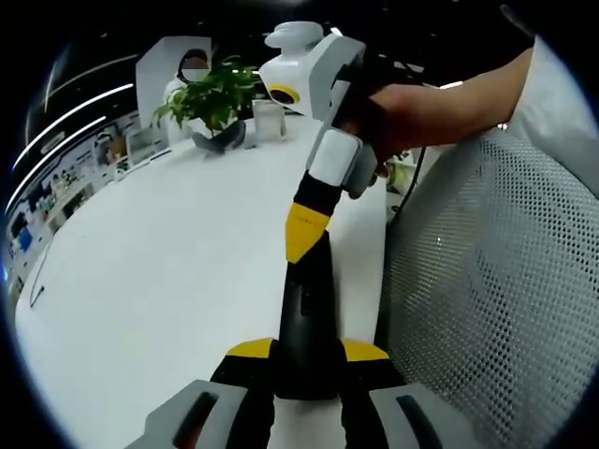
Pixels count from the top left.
The camera is separated from the potted plant at pixel (x=213, y=101) by 17 inches.
The segment joining the white table at pixel (x=168, y=271) and the potted plant at pixel (x=213, y=101) has a length of 22 inches.
Between the black remote at pixel (x=309, y=323) and the white table at pixel (x=168, y=271), the greater distance from the camera belongs to the white table.
Relative to the camera, the spot at (x=372, y=152) sits at a depth of 5 inches.
In this image, the depth of the spot at (x=299, y=324) is roughly 5 inches.
Looking at the spot at (x=161, y=145) and the spot at (x=290, y=134), the camera sits closer to the spot at (x=290, y=134).
The segment joining the spot at (x=342, y=288) and the black remote at pixel (x=309, y=323) has a length of 2 inches.
The spot at (x=299, y=324) and the spot at (x=372, y=152) are 5 inches apart.
